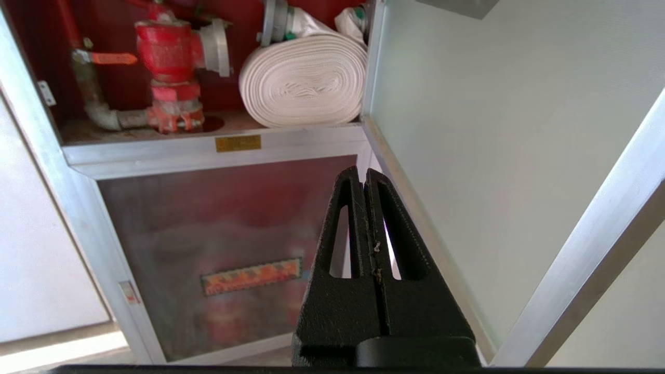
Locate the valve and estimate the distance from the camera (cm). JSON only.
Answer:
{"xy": [169, 47], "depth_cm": 61.7}

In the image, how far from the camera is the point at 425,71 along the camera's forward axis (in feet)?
1.60

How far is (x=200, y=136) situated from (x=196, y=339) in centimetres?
68.4

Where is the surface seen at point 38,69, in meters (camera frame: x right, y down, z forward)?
(-0.507, -0.197, 0.569)

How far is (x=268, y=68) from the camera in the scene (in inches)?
27.28

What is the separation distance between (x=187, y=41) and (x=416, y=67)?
1.396 ft

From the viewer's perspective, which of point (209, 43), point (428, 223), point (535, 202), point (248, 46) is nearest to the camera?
point (535, 202)

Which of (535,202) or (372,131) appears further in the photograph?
(372,131)

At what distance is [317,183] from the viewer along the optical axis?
842 millimetres

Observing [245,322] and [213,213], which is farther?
[245,322]

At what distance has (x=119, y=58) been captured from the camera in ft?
1.98

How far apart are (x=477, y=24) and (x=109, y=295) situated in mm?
956

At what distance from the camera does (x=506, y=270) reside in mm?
323

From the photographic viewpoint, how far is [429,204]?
1.571ft

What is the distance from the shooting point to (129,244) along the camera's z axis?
77.0 cm

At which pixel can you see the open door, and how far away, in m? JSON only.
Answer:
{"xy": [493, 130], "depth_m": 0.341}

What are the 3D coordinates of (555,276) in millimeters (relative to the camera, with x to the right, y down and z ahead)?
(160, 67, 248)

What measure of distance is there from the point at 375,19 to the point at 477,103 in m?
0.38

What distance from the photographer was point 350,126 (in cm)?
78.4
